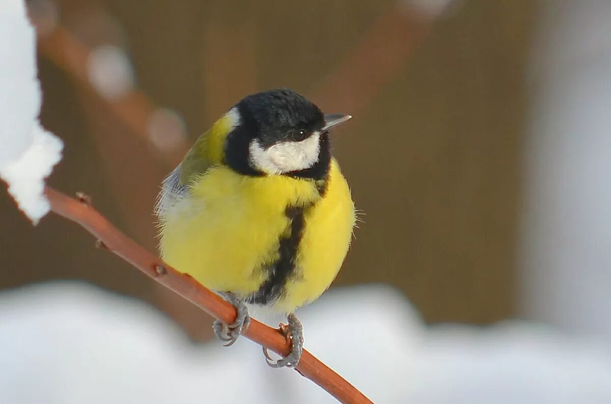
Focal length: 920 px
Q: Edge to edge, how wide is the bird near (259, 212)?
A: about 6.7 cm
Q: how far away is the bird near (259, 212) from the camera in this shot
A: about 29.6 cm
